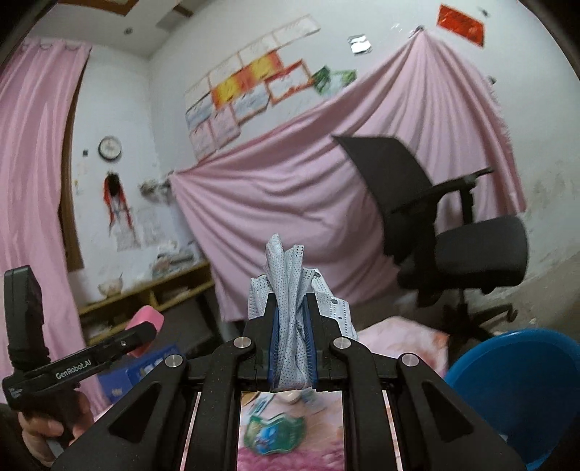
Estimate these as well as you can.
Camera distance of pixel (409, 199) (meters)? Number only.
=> 0.434
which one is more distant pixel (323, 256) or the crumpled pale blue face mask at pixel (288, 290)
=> pixel (323, 256)
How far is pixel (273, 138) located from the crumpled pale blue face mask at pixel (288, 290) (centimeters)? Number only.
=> 109.9
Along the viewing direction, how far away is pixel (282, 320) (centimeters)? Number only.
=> 10.6
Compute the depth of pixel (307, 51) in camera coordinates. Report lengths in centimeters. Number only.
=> 95.4
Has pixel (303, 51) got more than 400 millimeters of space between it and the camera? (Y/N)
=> Y
